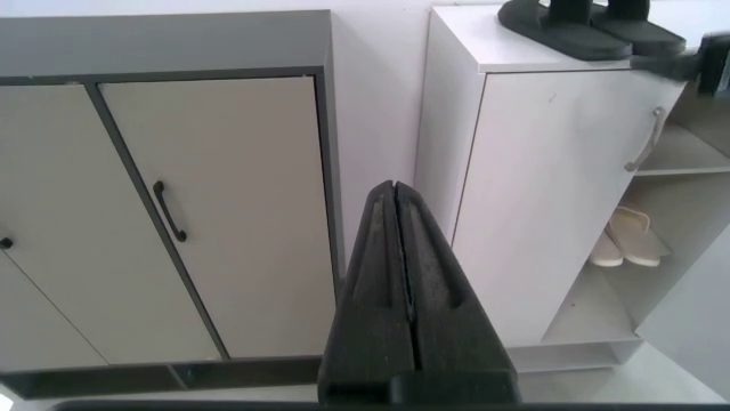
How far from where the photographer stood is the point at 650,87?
1.315ft

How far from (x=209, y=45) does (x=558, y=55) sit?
38.3cm

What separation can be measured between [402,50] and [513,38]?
216mm

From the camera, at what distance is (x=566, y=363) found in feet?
2.800

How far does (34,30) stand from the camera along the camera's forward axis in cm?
48.9

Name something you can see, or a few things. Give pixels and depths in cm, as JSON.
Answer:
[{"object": "metal handle", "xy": [650, 144], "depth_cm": 44.5}]

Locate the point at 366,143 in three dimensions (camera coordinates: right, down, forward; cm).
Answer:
(0.9, -13.2, 72.8)

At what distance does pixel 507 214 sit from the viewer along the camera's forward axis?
512mm

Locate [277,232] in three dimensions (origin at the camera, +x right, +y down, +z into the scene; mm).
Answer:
(-114, 28, 509)

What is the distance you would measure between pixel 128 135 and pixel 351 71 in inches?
14.26

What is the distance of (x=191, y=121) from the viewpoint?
1.313 ft

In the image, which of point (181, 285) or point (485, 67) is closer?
point (485, 67)

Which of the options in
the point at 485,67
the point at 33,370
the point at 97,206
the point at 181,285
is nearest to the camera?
the point at 485,67

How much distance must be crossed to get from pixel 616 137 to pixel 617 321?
54.5cm

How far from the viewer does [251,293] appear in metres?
0.602

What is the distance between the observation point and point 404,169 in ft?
2.532

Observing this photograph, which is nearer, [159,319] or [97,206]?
[97,206]

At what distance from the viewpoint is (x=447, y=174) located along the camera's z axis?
1.691ft
